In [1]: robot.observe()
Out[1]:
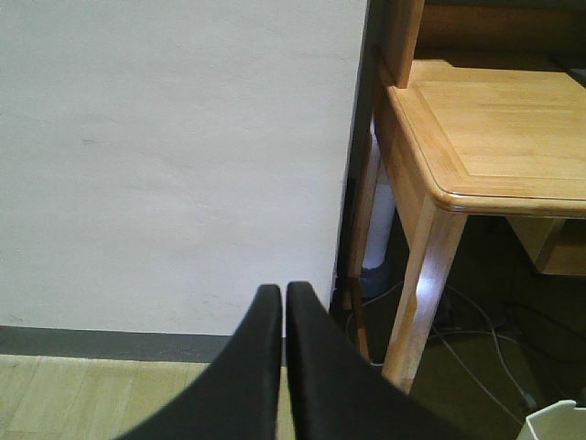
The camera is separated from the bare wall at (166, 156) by 81 centimetres.
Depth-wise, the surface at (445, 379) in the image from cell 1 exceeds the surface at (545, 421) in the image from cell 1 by 57 centimetres.
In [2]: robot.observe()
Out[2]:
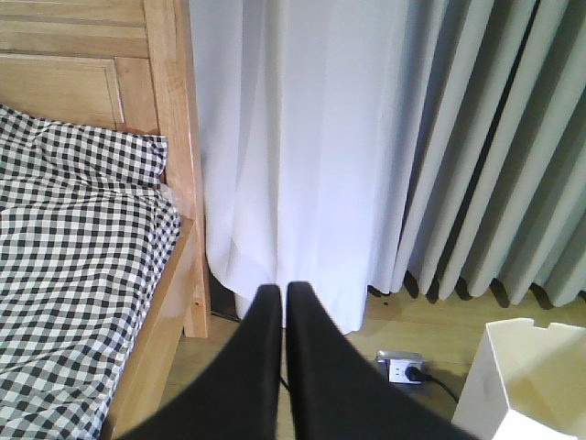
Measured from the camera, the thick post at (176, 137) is 89 centimetres away.
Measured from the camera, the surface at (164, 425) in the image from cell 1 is 6 centimetres away.
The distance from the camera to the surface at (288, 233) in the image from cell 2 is 103 centimetres.
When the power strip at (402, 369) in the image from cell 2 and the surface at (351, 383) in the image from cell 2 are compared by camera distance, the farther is the power strip at (402, 369) in the image from cell 2.
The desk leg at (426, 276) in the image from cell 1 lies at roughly 58 centimetres from the camera.
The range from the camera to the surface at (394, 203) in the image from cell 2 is 118 centimetres.
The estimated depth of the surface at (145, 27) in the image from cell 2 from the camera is 78 centimetres.
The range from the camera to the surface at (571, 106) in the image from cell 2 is 103 centimetres.
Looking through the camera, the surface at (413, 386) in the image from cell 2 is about 114 centimetres away.
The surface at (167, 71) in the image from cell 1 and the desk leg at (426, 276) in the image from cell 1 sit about 49 centimetres from each other.
